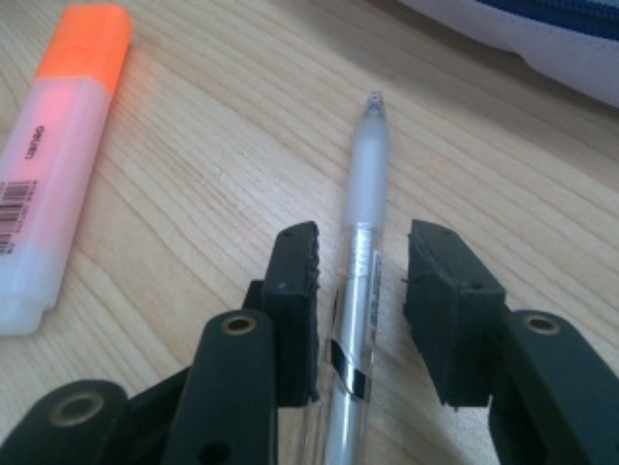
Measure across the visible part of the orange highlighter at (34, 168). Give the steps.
True span ≈ 2.5 cm
Endpoints: (3, 155), (84, 190)
Span in pixels = sqrt((84 - 3)^2 + (190 - 155)^2) = 88 px
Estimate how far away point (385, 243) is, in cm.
12.0
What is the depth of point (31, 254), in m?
0.107
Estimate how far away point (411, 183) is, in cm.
13.0
